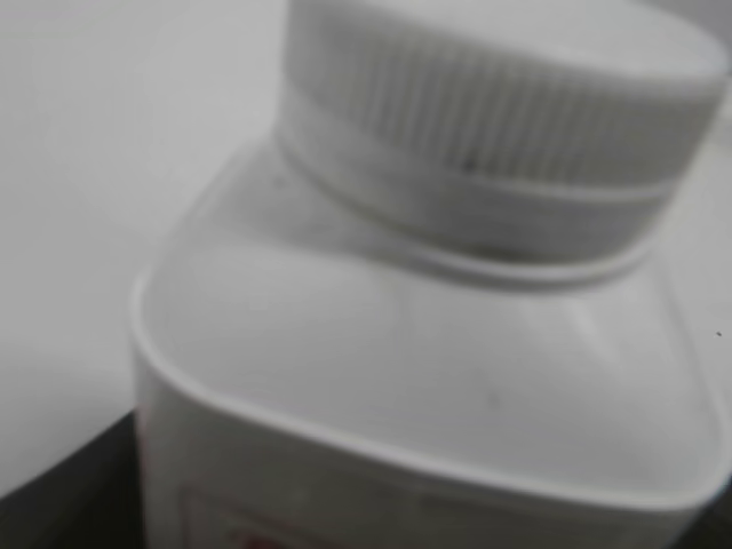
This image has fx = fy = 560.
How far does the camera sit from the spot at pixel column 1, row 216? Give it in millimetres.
189
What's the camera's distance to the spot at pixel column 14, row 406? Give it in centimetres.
14.7
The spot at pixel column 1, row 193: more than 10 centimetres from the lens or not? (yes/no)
yes
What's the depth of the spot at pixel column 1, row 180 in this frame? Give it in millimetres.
201
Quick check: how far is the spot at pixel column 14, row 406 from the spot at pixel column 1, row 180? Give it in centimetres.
9.3
